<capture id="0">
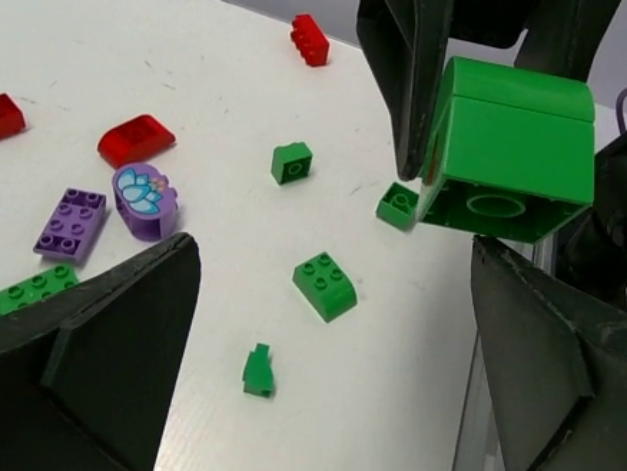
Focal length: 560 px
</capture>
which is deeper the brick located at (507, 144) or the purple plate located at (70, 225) purple plate
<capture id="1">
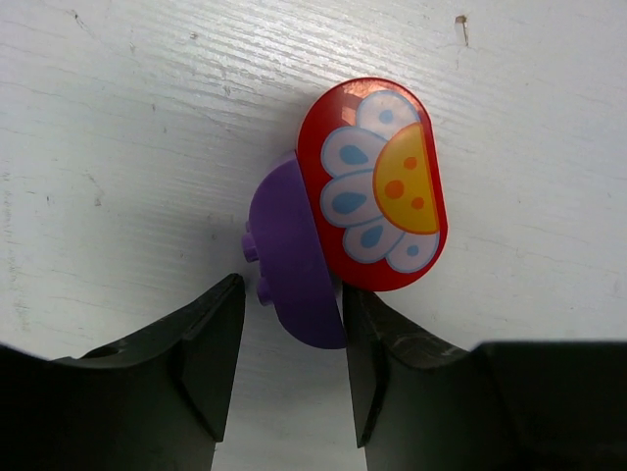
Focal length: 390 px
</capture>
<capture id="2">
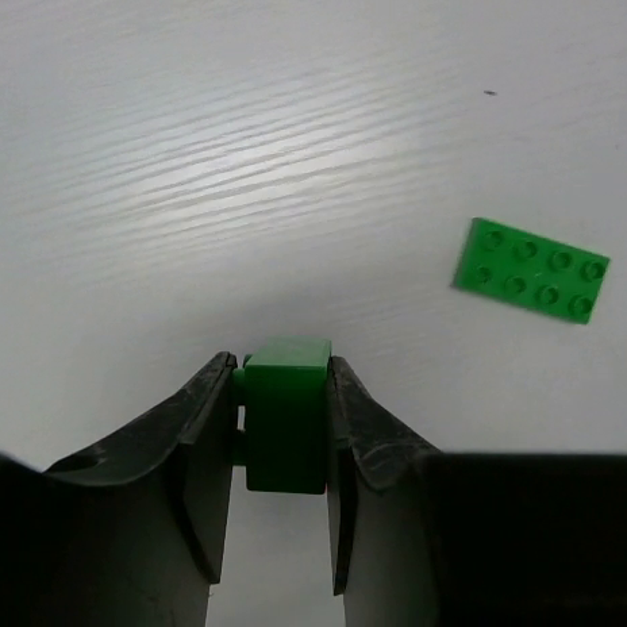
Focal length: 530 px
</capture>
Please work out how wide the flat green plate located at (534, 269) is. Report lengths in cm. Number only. 3.0
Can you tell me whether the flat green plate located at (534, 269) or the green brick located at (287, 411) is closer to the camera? green brick
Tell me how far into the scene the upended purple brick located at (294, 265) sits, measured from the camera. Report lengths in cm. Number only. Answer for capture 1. 12.0
